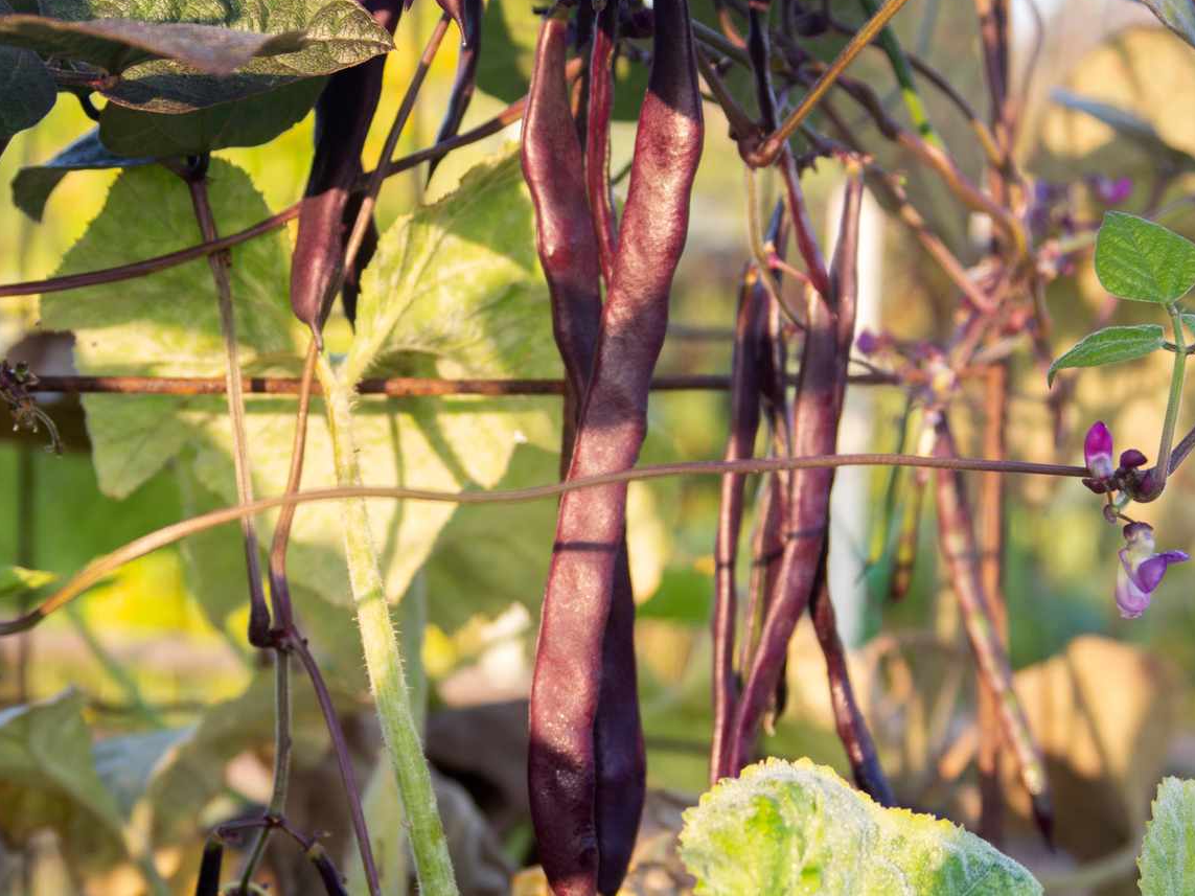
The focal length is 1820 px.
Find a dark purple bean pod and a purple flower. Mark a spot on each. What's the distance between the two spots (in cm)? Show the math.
Dark purple bean pod: at (803, 482), depth ≈ 41.3 cm
Purple flower: at (1141, 569), depth ≈ 34.6 cm
Offset in the image plane ≈ 5.4 cm
Depth offset = 41.3 - 34.6 = 6.7 cm
Straight-line distance = sqrt(offset in the image plane^2 + depth offset^2) = sqrt(5.4^2 + 6.7^2) = 8.6 cm
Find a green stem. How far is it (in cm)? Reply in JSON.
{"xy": [1173, 393], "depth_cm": 33.4}
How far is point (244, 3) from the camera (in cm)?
35.2
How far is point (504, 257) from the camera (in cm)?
45.8
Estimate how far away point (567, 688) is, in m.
0.370
